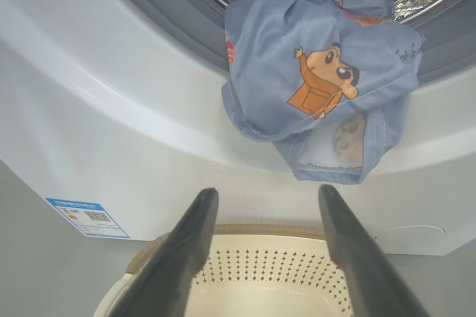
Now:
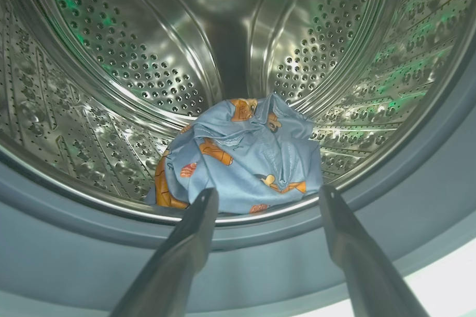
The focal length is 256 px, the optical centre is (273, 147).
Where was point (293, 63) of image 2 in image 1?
out of view
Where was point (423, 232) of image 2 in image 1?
out of view
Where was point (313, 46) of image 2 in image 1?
out of view
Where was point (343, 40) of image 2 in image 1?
out of view
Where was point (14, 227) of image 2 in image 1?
out of view
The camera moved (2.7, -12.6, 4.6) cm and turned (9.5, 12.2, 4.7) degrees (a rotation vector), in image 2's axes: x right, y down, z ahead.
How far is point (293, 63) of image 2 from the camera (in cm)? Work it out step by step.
Same point in image 1: out of view, so can't triangulate
Depth by eye ≈ 44.8 cm
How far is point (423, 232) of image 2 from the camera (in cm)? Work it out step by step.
Same point in image 1: out of view, so can't triangulate
Depth by eye ≈ 14.6 cm
